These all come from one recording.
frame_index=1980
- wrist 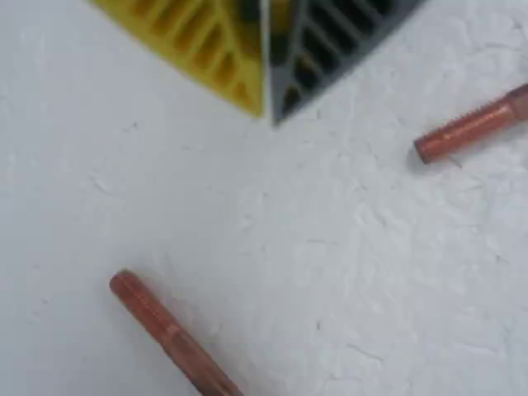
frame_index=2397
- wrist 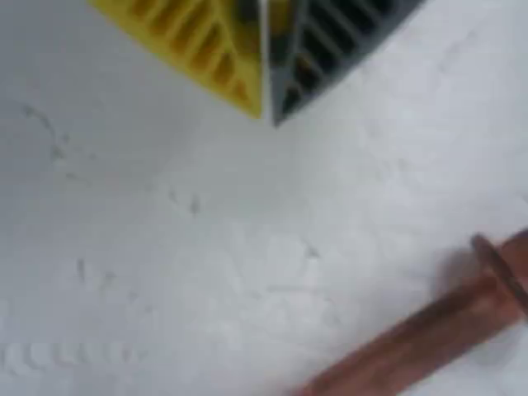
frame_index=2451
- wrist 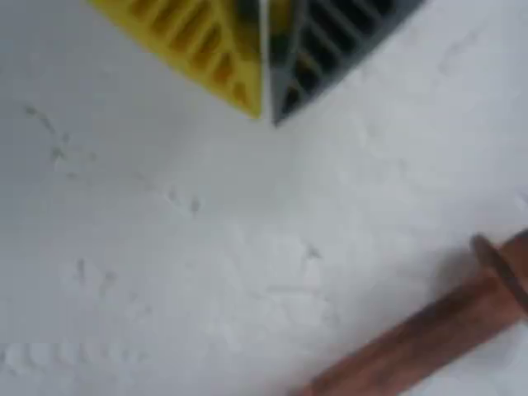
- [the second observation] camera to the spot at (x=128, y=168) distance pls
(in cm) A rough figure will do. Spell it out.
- Sixteen centimetres.
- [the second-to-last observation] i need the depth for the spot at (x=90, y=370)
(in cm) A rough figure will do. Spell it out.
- Fifteen centimetres.
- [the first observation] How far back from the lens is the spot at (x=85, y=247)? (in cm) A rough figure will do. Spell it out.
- Twenty-two centimetres.
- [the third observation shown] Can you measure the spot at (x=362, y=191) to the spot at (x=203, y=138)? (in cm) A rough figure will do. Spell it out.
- Seven centimetres.
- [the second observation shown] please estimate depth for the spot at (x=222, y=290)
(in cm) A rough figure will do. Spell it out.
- Fifteen centimetres.
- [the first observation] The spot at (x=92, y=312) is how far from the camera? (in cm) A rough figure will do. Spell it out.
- Twenty-two centimetres.
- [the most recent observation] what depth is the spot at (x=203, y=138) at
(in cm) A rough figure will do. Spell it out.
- Sixteen centimetres.
